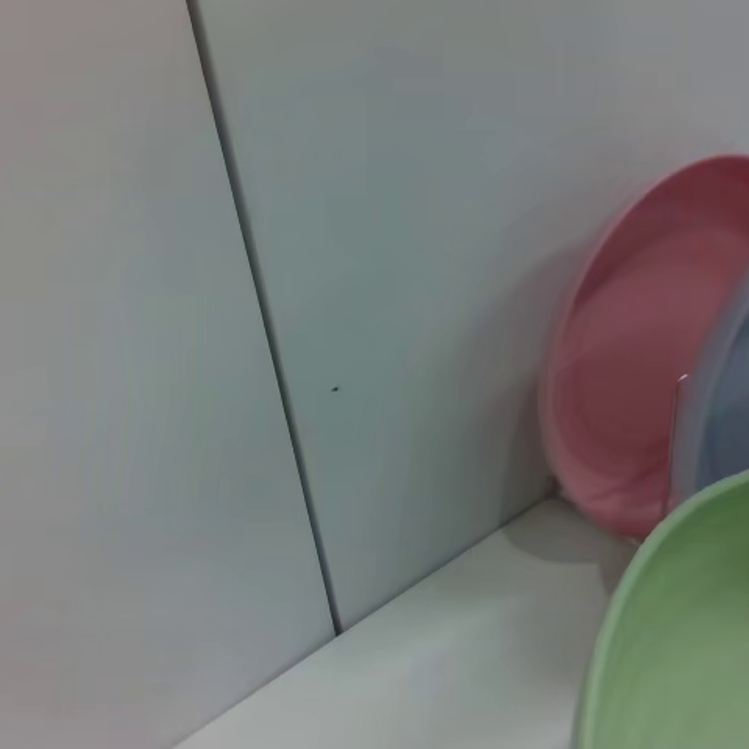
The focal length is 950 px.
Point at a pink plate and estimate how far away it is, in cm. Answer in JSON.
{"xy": [662, 272], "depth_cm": 49.5}
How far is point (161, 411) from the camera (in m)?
0.384
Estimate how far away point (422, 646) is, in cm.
47.6
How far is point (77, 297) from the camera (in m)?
0.346
